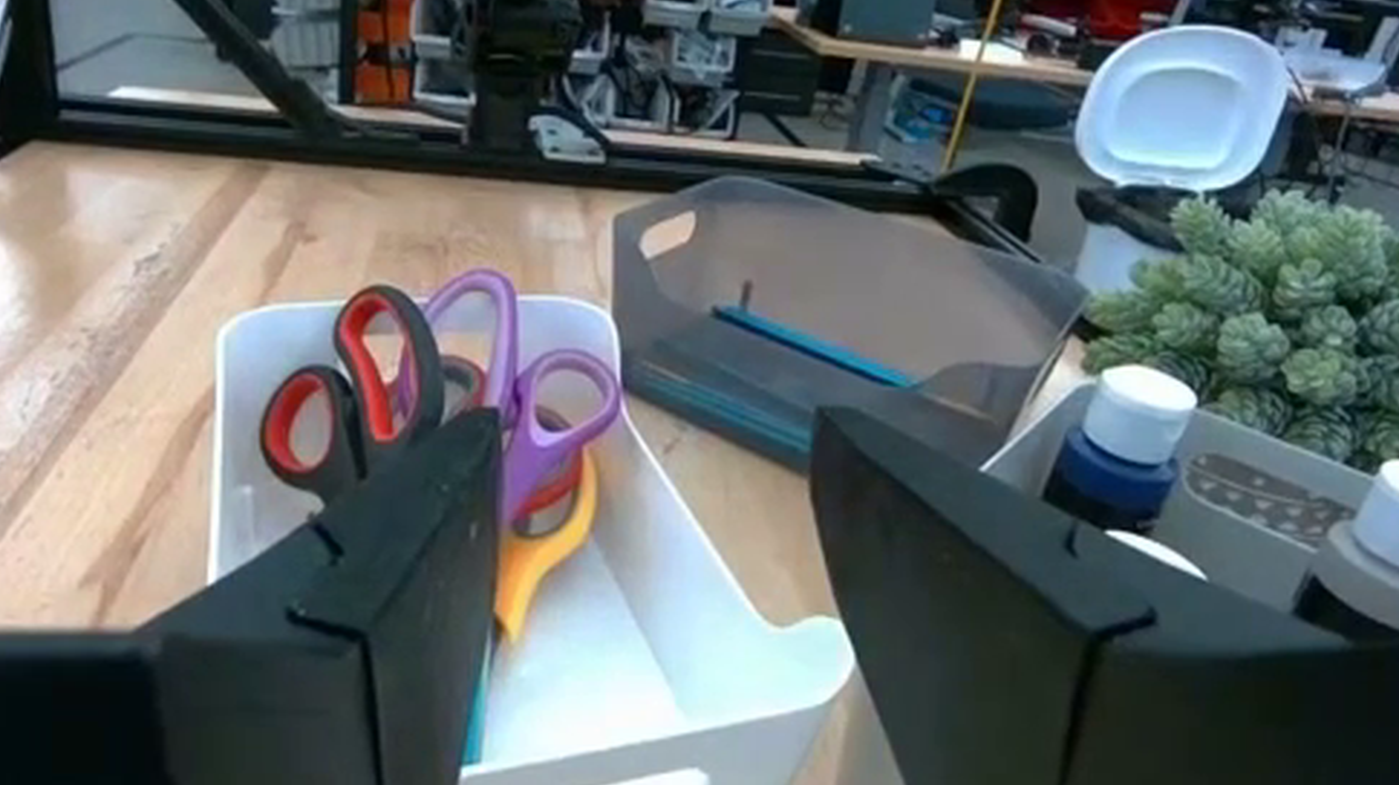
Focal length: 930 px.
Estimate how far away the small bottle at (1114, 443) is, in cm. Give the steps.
Real size ≈ 3.2 cm
Edges: (1080, 428), (1175, 470)
Size in pixels = √((1175 - 1080)² + (470 - 428)²) = 104 px
Distance = focal length × real size / size in pixels = 930 × 3.2 / 104 = 28.6 cm
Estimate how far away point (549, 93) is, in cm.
75.7
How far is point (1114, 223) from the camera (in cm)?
189.5
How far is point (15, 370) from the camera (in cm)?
41.7
